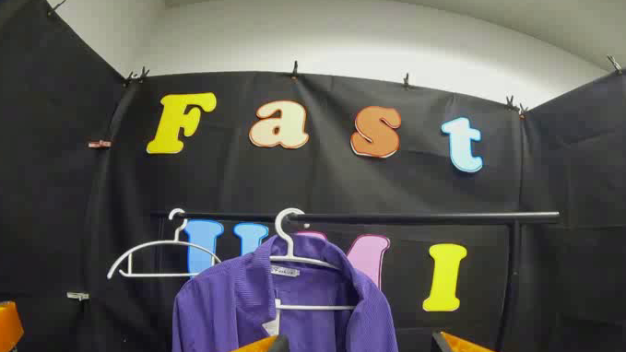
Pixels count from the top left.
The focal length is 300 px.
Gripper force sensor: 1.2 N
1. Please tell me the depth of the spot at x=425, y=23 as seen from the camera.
~167.2 cm
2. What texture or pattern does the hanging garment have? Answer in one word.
Ribbed
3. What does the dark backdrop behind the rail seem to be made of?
Black fabric
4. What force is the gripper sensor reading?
The gripper force sensor reads 1.2 N.
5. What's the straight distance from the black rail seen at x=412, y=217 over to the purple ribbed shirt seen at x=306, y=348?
~33.3 cm
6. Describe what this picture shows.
A purple shirt hangs on a white hanger from a black rail beside an empty white hanger, in front of a black backdrop decorated with colourful letters.
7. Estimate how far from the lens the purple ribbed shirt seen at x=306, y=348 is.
~45.4 cm
